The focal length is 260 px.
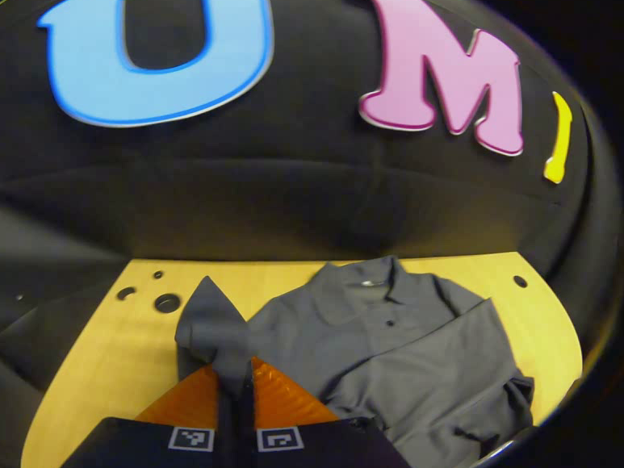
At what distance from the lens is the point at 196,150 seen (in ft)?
0.97

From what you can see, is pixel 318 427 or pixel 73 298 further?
pixel 73 298

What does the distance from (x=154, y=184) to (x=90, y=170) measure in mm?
111

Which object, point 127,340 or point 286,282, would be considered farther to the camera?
point 286,282

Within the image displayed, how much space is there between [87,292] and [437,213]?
77.2 centimetres

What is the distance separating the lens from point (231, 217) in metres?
0.40

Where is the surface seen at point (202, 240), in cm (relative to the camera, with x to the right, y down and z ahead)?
(-19.6, 1.3, 43.4)

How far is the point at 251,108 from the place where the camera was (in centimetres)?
26.9

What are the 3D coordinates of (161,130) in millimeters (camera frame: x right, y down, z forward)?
(-177, -154, 260)

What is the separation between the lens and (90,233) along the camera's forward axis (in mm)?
362

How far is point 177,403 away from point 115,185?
375mm

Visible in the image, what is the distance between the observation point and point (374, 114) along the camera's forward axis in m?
0.29

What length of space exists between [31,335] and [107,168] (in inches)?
20.80

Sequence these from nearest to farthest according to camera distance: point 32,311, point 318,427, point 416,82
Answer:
point 318,427, point 416,82, point 32,311

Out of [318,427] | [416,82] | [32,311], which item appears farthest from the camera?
[32,311]

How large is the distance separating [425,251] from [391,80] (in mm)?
400

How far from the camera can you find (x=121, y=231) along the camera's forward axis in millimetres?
379

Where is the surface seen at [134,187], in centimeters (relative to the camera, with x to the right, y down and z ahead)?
(-26.0, -8.5, 31.5)

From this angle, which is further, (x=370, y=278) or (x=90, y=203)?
(x=370, y=278)

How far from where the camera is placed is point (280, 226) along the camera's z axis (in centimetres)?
42.7

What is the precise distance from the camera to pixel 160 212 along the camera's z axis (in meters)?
0.36

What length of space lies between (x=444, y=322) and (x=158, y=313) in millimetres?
518

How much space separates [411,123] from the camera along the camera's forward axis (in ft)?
1.00
